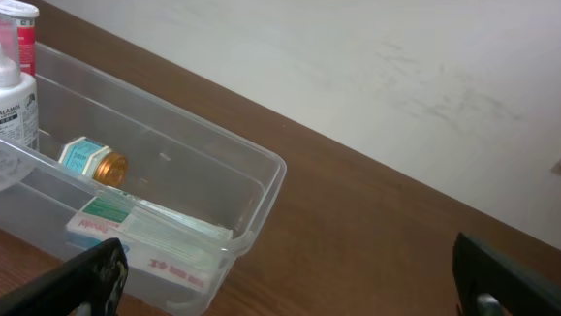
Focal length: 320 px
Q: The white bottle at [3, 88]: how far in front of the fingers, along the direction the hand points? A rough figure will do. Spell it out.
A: Fifteen centimetres
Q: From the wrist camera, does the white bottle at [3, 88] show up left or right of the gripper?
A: Left
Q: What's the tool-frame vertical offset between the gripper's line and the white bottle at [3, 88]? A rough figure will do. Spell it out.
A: One centimetre up
